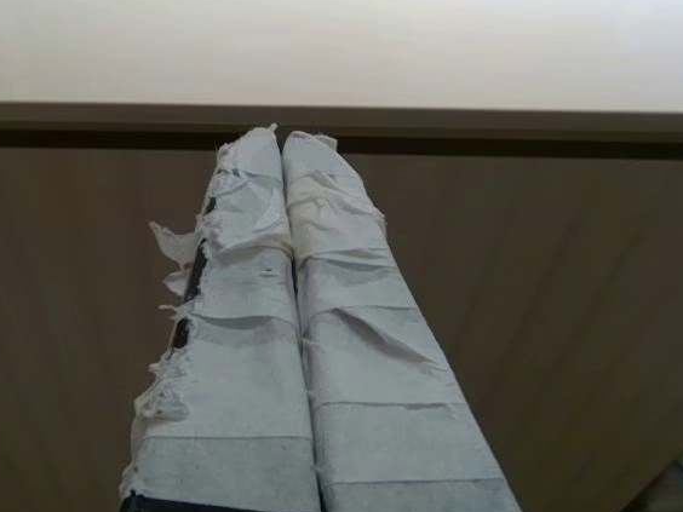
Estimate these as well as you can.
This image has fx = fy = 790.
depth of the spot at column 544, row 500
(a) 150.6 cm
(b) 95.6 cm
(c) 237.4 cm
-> b
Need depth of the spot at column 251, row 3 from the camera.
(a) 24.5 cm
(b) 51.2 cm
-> b
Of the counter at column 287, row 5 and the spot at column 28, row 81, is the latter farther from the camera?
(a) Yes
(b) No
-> b
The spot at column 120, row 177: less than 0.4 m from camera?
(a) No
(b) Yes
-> a
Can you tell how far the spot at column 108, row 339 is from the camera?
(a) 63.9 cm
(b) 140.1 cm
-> a
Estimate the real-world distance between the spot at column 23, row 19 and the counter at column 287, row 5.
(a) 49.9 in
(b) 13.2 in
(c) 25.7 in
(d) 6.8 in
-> d
